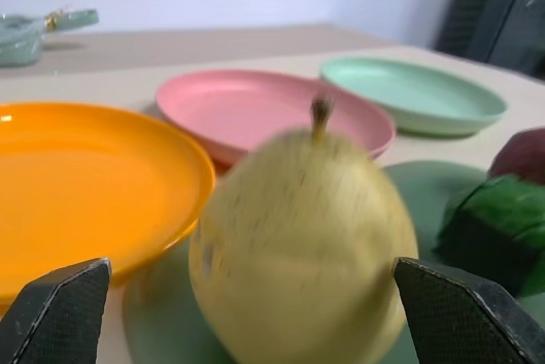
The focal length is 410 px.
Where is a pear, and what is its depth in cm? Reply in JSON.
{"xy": [304, 266], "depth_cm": 10.0}
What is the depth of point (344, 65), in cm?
49.6
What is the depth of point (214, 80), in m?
0.39
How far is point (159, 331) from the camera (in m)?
0.16
